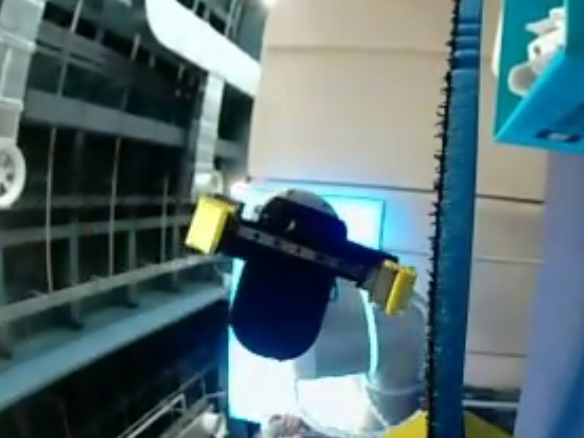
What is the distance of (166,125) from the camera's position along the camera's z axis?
602.0 centimetres

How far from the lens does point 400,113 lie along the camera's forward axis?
1933mm

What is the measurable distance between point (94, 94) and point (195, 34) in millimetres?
1385

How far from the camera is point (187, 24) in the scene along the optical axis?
478.9 cm

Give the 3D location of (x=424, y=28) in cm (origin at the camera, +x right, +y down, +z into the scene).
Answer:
(55.7, -89.9, 188.3)

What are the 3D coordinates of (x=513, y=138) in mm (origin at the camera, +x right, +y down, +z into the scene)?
(286, -112, 532)

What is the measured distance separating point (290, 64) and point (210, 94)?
4.286 metres

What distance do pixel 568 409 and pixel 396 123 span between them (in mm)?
1608

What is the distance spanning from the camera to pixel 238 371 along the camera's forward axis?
76.28 inches

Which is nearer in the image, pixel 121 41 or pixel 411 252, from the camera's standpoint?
pixel 411 252

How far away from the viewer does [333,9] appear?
2012 millimetres

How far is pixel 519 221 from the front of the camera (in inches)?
70.75

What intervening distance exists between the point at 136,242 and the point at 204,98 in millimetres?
2195

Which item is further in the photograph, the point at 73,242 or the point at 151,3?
the point at 73,242

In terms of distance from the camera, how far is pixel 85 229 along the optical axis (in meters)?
5.342

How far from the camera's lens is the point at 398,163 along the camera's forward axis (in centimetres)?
194.7

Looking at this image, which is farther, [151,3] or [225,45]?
[225,45]

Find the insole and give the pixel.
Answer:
(451, 263)
